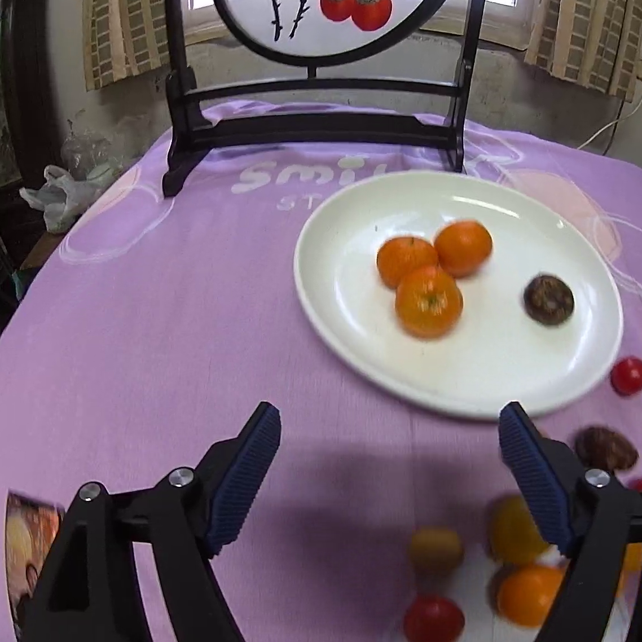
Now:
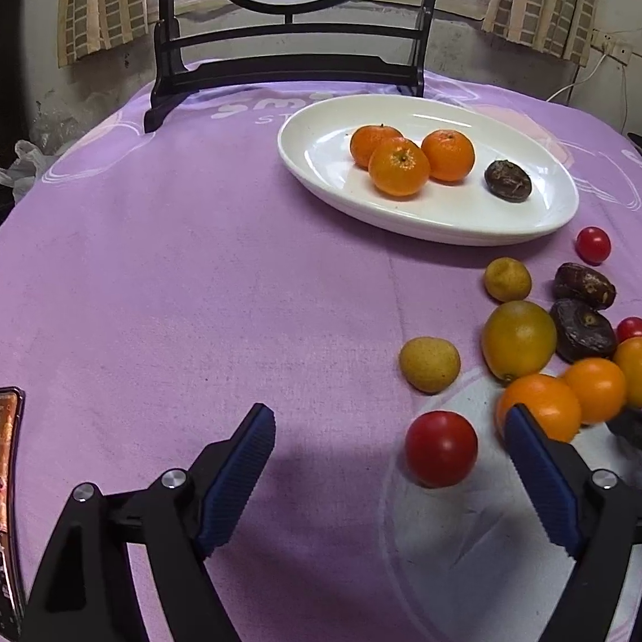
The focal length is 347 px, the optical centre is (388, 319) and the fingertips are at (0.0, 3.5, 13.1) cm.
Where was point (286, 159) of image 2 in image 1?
[302, 298]
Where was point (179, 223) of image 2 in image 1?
[196, 354]
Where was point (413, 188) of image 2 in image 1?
[443, 326]
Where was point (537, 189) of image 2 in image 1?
[580, 312]
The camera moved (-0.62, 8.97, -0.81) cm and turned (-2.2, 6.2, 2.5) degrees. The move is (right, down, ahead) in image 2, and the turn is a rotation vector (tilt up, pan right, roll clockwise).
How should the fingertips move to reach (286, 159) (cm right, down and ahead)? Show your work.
Same point in image 1: (302, 298)
Lens distortion: too large to triangulate
Depth by eye ≈ 20.6 cm
Right of the camera ≈ -6.7 cm
Down from the camera ≈ -10.5 cm
Offset = (right, down, depth) - fingertips = (-6.7, -10.5, 20.6) - (0.0, 3.5, 13.1) = (-6.7, -14.0, 7.5) cm
Is that point where the fingertips would close? no
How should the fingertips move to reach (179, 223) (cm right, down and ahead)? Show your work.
Same point in image 1: (196, 354)
Lens distortion: too large to triangulate
Depth by eye ≈ 20.7 cm
Right of the camera ≈ -14.8 cm
Down from the camera ≈ -6.8 cm
Offset = (right, down, depth) - fingertips = (-14.8, -6.8, 20.7) - (0.0, 3.5, 13.1) = (-14.8, -10.3, 7.6) cm
Is that point where the fingertips would close? no
